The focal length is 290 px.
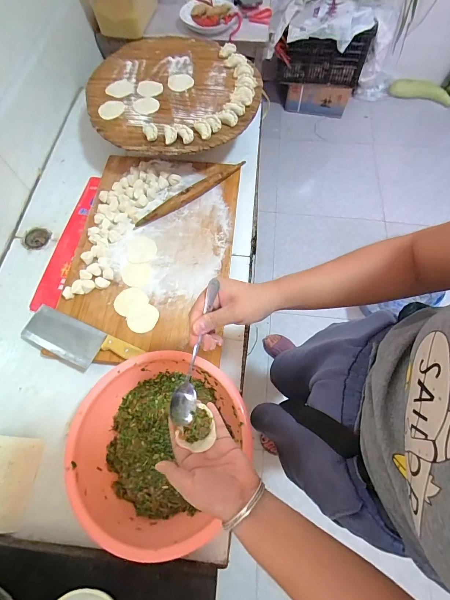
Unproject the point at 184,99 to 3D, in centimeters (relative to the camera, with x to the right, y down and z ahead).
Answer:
(-10.9, -53.5, 78.1)

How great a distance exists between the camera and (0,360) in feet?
2.030

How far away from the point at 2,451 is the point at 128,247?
47.0 cm

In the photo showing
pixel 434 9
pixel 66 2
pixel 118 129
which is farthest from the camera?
pixel 434 9

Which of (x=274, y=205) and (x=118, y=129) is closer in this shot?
(x=118, y=129)

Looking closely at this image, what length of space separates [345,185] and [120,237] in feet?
4.845

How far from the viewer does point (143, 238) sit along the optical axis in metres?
0.716

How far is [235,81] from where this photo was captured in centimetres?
80.0

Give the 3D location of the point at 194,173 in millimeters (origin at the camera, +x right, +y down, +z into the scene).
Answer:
(-84, -349, 805)

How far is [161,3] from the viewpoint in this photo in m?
1.135

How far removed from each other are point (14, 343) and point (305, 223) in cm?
140.9

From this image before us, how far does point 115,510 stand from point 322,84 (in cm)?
233.1

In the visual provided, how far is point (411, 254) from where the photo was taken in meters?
0.351

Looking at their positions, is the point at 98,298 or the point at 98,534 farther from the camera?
the point at 98,298

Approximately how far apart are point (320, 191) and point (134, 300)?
1463mm

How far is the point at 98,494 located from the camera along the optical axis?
477mm

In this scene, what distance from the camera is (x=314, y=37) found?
1593 mm

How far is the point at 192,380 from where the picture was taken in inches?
22.30

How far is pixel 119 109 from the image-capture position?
30.17 inches

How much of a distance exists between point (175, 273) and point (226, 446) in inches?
16.28

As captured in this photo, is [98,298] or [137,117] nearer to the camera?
[98,298]

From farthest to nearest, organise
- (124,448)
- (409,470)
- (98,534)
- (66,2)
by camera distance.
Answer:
(66,2) → (124,448) → (98,534) → (409,470)

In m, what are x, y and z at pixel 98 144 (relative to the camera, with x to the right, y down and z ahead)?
(-0.380, -0.467, 0.880)
